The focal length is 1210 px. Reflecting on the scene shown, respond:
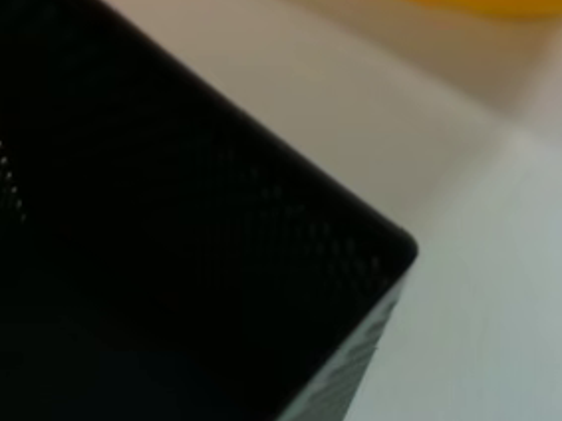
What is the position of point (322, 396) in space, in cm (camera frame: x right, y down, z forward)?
(0.4, 2.0, 12.8)

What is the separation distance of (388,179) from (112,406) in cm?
7.2

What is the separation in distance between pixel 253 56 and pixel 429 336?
7.0 cm

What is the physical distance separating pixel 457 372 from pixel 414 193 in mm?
38

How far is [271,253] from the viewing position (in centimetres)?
14.9

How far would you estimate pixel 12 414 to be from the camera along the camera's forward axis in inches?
8.48

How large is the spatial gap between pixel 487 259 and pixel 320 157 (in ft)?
0.128

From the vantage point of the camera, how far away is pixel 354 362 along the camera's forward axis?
0.434 feet

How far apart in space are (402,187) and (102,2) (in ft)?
0.406

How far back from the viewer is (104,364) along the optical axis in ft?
0.721

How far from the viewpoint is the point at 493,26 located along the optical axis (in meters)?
0.260

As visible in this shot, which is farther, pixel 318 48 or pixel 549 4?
pixel 318 48

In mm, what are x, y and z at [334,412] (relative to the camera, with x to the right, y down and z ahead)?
(7, 26, 155)

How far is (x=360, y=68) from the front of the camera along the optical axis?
0.835ft

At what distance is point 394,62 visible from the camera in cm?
25.6

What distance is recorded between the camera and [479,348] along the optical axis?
23.0 cm

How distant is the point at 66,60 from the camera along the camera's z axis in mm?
146

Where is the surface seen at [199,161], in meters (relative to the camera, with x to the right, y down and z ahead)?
(-0.009, -0.006, 0.141)
